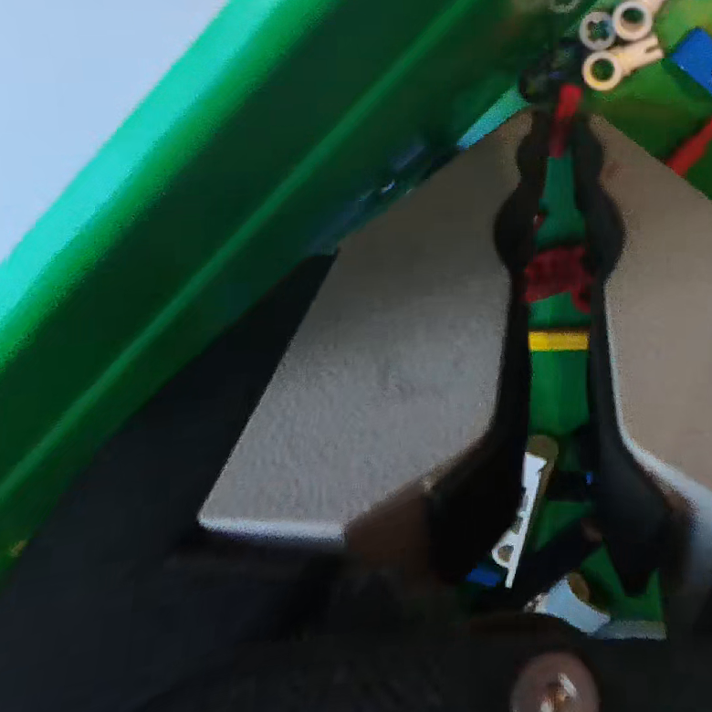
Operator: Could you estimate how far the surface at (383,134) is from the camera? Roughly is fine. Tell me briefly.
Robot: From where the picture was taken, the surface at (383,134) is about 0.10 metres away.
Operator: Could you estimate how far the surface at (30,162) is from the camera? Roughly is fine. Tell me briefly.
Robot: From where the picture was taken, the surface at (30,162) is about 0.19 metres away.
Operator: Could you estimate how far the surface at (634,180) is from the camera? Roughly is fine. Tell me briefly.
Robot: From where the picture was taken, the surface at (634,180) is about 0.10 metres away.
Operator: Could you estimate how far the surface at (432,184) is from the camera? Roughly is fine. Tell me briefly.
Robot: From where the picture was taken, the surface at (432,184) is about 0.11 metres away.
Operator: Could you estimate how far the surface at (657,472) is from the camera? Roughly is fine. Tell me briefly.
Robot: From where the picture was taken, the surface at (657,472) is about 0.07 metres away.
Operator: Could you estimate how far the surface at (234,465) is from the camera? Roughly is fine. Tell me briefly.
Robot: From where the picture was taken, the surface at (234,465) is about 0.08 metres away.
